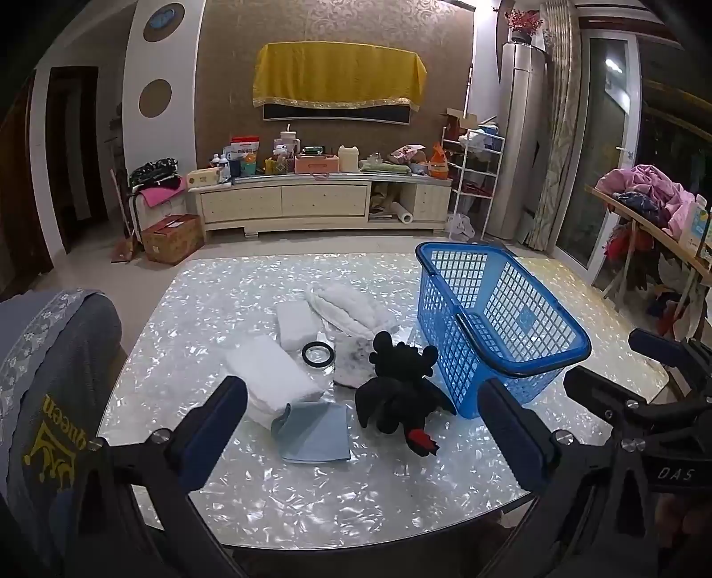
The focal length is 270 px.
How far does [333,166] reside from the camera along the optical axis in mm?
1531

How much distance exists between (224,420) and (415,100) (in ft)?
7.006

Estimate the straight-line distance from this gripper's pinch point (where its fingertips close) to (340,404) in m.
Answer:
0.224

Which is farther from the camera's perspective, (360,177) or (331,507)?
(360,177)

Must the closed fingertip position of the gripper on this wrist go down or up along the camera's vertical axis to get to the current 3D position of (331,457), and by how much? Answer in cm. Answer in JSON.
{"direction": "down", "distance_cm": 14.3}

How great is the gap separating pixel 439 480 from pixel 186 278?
0.609m

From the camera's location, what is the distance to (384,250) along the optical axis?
5.445ft

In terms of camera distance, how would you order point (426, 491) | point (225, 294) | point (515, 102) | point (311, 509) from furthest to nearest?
point (515, 102) > point (225, 294) > point (426, 491) > point (311, 509)

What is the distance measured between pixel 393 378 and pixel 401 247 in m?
1.461

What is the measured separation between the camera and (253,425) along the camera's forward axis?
28.9 centimetres

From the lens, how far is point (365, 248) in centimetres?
165.2

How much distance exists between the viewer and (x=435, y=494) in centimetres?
23.3

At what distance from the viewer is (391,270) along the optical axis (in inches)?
23.88

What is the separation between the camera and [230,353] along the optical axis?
0.332 m

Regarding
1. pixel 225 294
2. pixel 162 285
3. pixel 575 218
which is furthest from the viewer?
pixel 575 218

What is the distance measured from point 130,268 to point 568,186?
333.2 cm

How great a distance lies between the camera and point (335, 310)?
1.486ft

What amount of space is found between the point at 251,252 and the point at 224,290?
44.45 inches

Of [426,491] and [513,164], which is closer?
[426,491]

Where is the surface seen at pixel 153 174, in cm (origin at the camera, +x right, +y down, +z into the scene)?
(-139.2, -83.2, 130.1)

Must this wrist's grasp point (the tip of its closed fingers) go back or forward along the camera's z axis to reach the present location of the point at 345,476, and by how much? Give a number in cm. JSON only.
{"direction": "forward", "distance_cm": 12.0}

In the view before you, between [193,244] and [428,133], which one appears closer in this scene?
[193,244]

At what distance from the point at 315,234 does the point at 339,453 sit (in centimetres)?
162.9

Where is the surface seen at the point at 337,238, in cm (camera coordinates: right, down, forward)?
(-14.3, -39.1, 175.1)

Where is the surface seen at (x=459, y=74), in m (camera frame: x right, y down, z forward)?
(0.777, -1.741, 1.486)

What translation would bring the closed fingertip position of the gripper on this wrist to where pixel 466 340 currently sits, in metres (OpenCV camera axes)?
(0.108, 0.008, 0.129)

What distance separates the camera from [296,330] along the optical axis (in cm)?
40.5
